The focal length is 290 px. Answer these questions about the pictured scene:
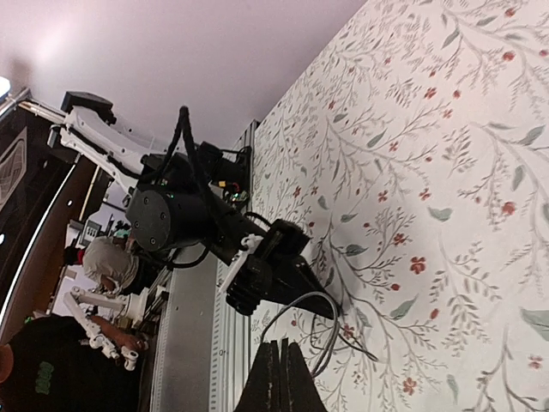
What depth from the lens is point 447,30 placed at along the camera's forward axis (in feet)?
0.967

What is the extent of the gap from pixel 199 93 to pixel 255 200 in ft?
1.227

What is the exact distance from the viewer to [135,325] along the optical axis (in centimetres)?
95.2

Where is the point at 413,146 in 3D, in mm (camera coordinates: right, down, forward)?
(150, -63, 292)

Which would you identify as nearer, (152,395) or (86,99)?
(86,99)

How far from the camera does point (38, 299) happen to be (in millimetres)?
1975

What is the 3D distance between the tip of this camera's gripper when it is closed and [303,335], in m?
0.248

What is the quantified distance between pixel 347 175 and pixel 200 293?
0.441m

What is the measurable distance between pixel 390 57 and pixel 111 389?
1.119 m

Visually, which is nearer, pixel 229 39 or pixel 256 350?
pixel 256 350

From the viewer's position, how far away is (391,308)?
0.239 m

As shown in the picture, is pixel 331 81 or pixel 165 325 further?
pixel 165 325

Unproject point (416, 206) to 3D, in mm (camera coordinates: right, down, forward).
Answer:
(136, 2, 261)

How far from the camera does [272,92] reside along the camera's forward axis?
0.752m

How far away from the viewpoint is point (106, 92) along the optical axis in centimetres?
69.5

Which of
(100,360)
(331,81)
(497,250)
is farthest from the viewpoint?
(100,360)

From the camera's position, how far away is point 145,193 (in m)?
0.252

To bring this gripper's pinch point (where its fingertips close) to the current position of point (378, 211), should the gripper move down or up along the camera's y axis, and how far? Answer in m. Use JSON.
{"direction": "up", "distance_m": 0.044}

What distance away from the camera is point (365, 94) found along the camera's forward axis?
15.90 inches

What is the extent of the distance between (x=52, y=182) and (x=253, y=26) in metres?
2.844

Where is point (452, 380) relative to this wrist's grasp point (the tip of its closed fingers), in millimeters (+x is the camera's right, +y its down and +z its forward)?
(129, 78, 68)

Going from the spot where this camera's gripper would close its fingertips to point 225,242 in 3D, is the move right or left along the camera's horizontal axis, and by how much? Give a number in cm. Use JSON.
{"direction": "left", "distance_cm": 5.4}

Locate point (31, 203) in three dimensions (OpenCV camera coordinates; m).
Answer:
(-2.369, -0.004, 2.156)

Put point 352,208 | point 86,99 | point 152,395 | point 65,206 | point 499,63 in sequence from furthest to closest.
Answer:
point 65,206, point 152,395, point 86,99, point 352,208, point 499,63

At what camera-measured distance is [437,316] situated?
198 mm

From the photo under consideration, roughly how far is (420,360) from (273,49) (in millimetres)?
704

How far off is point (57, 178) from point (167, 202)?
3.081 metres
